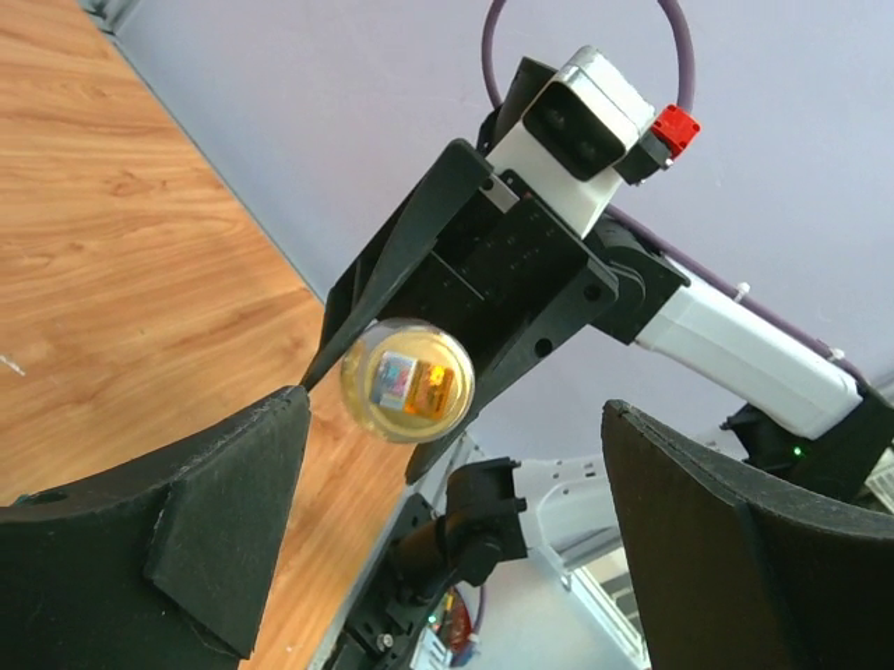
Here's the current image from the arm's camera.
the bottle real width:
1.9 in
